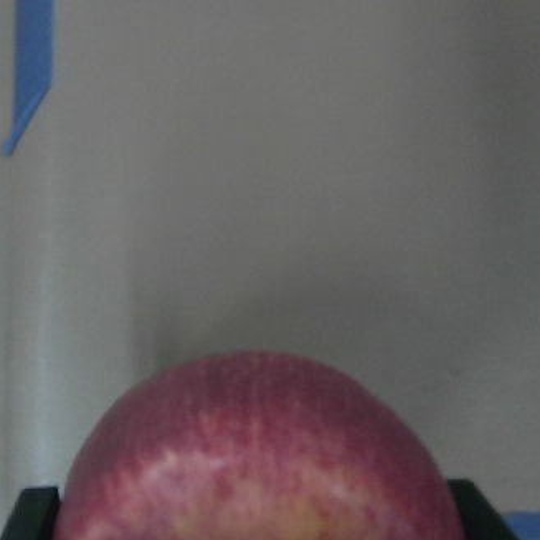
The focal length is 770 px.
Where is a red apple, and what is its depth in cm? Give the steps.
Pixel: (246, 494)
Edge pixels: (65, 492), (448, 492)
Size in pixels = 448 − 65 = 383 px
Real size ≈ 6.9 cm
Distance from the camera = focal length × real size ÷ size in pixels = 770 × 6.9 ÷ 383 = 13.9 cm
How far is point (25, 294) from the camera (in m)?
0.203
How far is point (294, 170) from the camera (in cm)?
20.4
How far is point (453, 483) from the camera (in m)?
0.148
